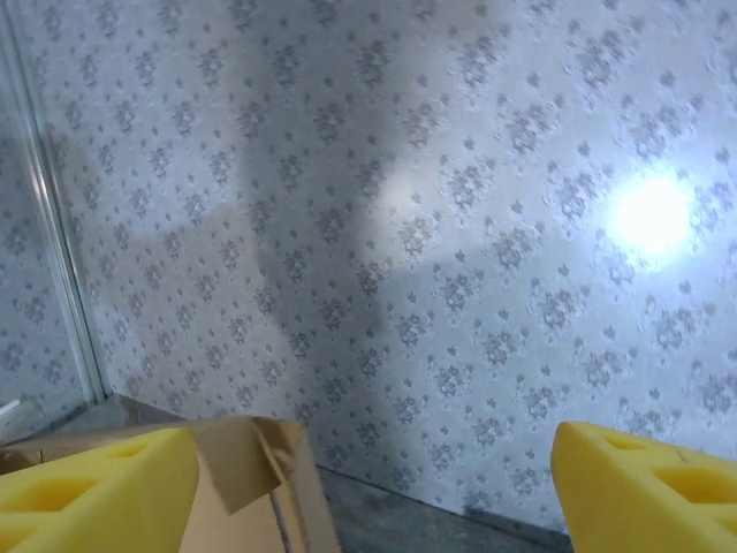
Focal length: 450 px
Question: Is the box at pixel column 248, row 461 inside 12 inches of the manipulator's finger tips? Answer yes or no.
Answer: Yes.

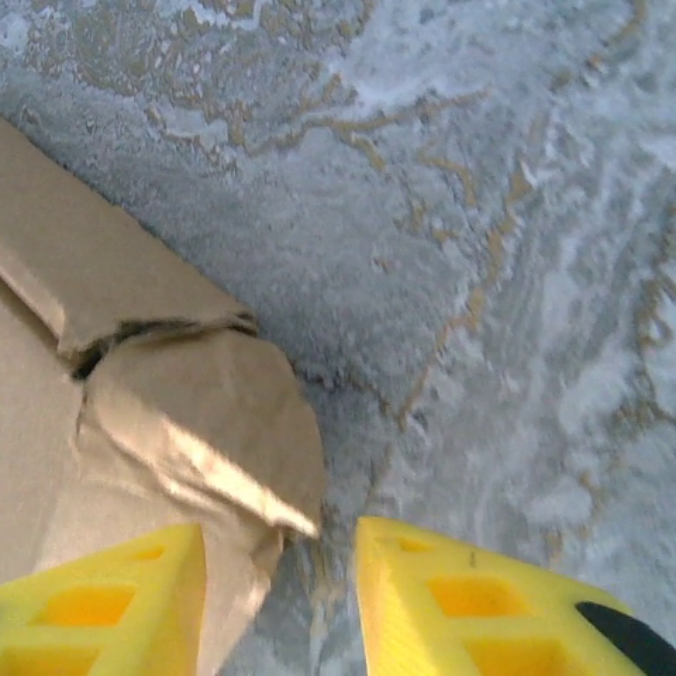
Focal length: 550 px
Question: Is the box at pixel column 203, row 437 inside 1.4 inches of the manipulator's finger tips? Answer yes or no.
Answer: Yes.

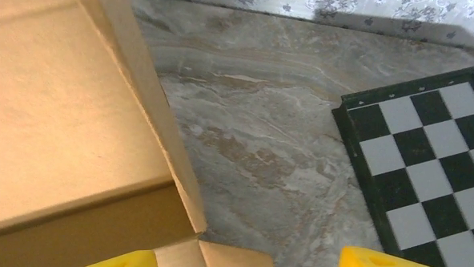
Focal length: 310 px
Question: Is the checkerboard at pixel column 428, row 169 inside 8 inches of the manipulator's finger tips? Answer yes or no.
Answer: No.

